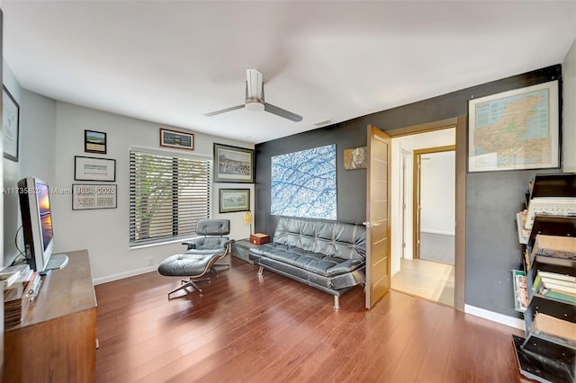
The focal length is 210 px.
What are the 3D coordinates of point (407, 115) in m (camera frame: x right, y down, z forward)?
(1.58, -1.01, 2.81)

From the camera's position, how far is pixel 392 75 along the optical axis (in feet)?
6.94

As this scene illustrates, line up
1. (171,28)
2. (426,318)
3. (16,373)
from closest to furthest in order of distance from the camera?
(16,373) → (171,28) → (426,318)

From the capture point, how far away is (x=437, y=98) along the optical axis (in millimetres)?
2557

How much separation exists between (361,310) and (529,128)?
2.50 m

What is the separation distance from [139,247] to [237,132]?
2.61m

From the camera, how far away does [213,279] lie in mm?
3291

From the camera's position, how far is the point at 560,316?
1562 millimetres

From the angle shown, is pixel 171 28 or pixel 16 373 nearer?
pixel 16 373

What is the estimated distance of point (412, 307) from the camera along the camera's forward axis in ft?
8.25

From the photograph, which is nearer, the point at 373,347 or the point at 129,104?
the point at 373,347

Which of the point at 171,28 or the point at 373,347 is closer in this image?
the point at 171,28

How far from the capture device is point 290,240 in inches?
150

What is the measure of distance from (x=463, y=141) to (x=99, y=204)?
4833 millimetres

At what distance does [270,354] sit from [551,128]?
321 cm

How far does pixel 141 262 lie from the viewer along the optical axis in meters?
3.47

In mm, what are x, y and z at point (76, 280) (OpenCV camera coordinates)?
(-1569, 666, 1576)

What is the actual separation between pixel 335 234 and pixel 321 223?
34 cm

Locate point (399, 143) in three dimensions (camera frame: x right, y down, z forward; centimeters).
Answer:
(198, -86, 377)

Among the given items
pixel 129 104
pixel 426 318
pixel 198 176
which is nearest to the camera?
pixel 426 318

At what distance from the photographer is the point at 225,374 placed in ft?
5.23

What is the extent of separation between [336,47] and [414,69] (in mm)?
868

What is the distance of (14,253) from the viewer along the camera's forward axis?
202cm
